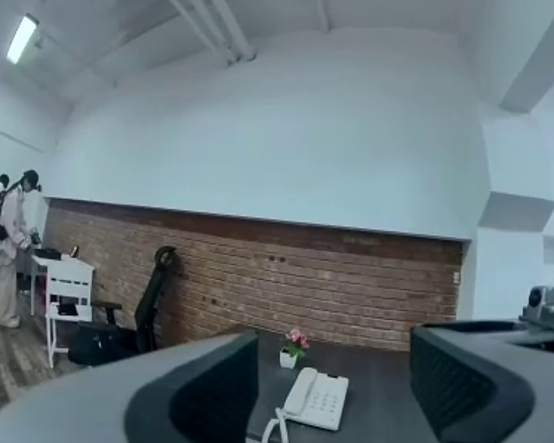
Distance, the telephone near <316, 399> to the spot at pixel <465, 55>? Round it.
218 centimeters
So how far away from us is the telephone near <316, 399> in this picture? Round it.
56 centimeters
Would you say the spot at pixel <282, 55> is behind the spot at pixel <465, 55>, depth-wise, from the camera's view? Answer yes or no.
yes
